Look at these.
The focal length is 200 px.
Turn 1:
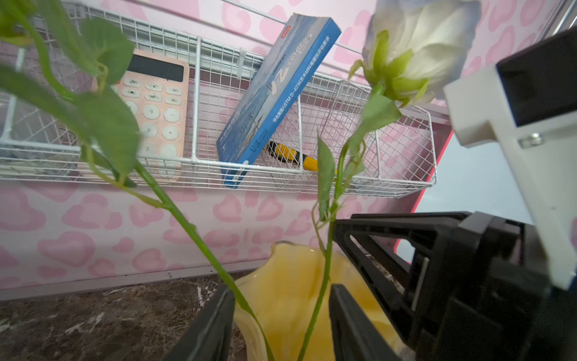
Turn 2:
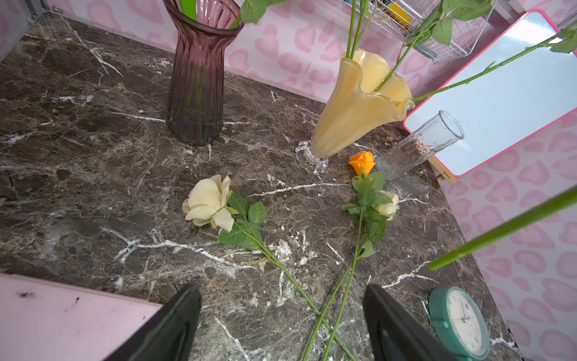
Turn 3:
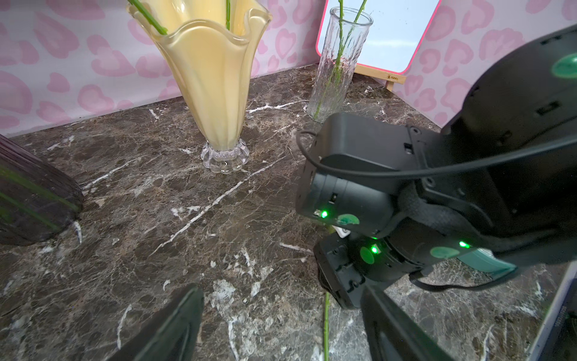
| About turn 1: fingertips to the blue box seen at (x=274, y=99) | 162 millimeters |
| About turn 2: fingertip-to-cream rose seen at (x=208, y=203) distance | 242 millimeters |
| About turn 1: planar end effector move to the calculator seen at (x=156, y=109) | left by 132 millimeters; up by 54 millimeters |
